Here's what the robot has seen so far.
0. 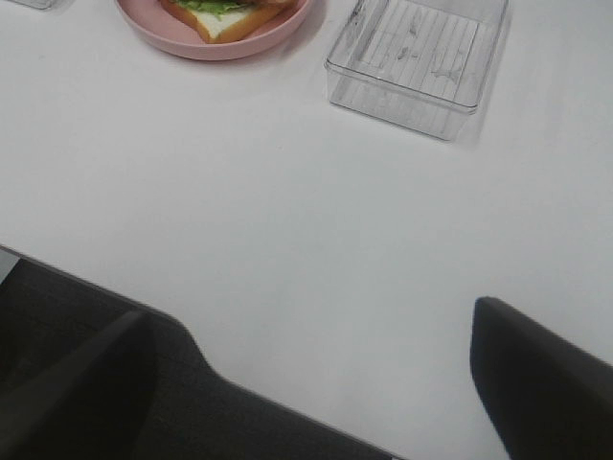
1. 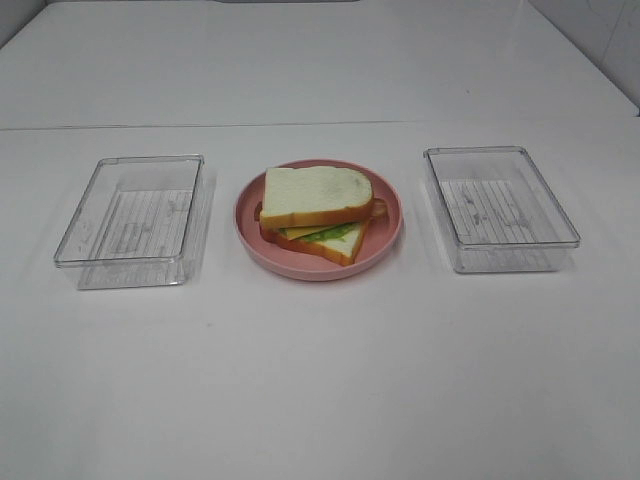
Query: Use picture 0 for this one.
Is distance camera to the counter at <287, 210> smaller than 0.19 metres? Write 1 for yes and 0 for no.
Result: 0
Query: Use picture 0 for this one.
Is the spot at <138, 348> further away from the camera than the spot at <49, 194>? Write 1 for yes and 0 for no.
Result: 0
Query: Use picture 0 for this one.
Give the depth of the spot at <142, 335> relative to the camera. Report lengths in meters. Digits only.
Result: 0.110
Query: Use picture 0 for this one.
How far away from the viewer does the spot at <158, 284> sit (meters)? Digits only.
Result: 0.353
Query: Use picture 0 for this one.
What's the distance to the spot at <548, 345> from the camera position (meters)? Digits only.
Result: 0.093
